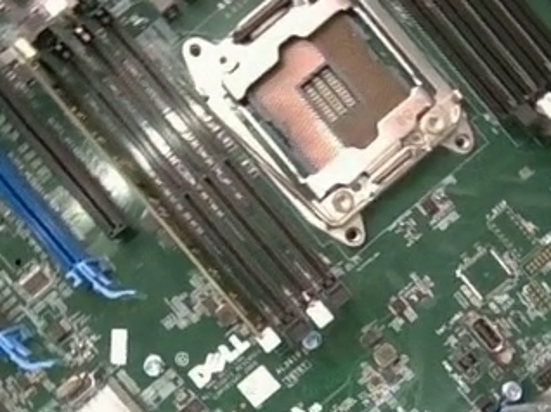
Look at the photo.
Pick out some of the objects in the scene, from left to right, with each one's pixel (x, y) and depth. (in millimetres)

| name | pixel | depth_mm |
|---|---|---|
| black PCIe slot | [101, 111] | 264 |
| black RAM slot | [200, 168] | 263 |
| black PCIe slot | [217, 177] | 265 |
| black PCIe slot | [286, 310] | 261 |

